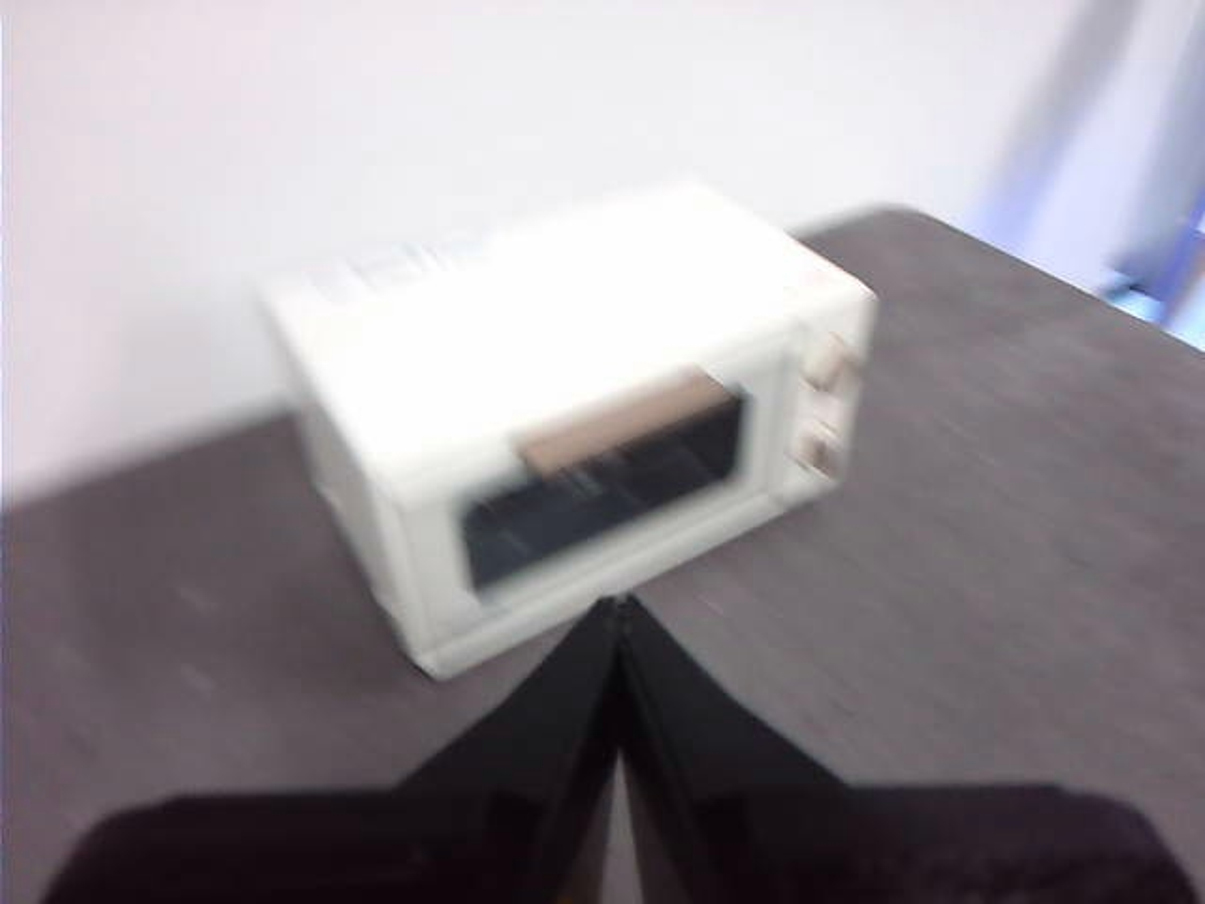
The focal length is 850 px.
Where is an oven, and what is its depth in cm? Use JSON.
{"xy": [565, 321], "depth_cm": 55.5}
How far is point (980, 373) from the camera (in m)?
0.861
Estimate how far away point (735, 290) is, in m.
0.581
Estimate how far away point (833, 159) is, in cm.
105.9
